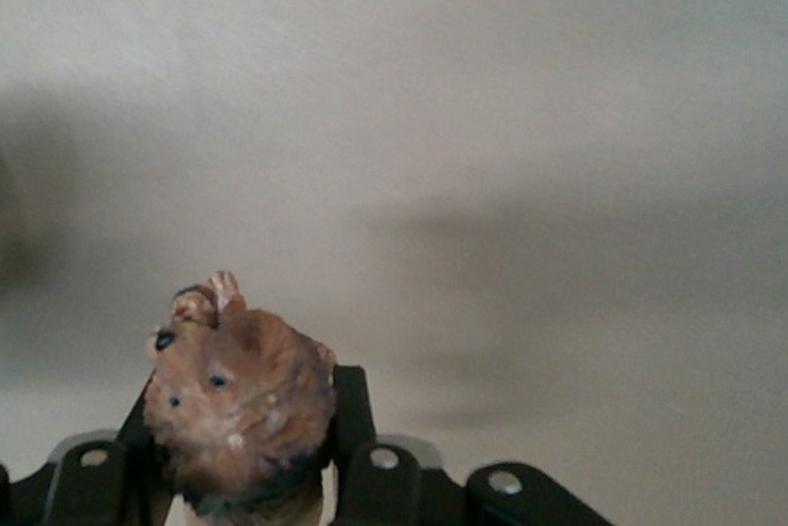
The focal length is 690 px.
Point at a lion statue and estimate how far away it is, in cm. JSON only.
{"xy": [239, 400], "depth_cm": 11.2}
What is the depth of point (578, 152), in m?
0.228
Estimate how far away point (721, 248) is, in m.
0.225
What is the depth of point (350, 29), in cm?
23.6
